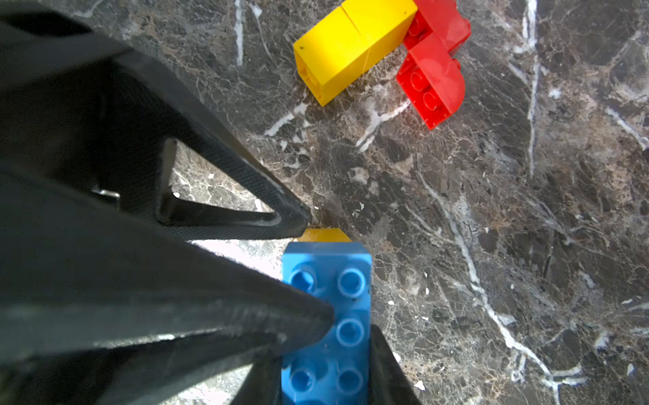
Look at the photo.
What's the 3D distance the blue brick at 328,256 to the spot at 585,206 (cm)? Answer in JSON.

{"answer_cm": 22.8}

Compared with the spot at 192,164, is the blue brick at 328,256 closer to the camera? Answer in JSON.

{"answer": true}

For the spot at 456,194 and the spot at 185,140, which is farther from the camera? Answer in JSON.

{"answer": "spot at 456,194"}

Which is closer to where the photo was taken from, the spot at 254,393 or the spot at 585,206? Answer in JSON.

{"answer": "spot at 254,393"}

